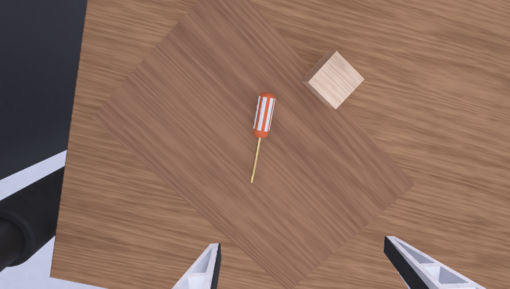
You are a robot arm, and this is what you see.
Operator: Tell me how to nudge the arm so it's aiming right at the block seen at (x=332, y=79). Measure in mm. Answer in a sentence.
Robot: Move 68mm to the right and 78mm up to align with the block seen at (x=332, y=79).
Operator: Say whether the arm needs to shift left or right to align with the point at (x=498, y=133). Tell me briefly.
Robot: Right!
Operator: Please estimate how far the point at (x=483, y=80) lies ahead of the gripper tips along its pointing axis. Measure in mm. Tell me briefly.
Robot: Something like 275mm.
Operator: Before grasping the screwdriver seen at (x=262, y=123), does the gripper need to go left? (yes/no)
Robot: Yes.
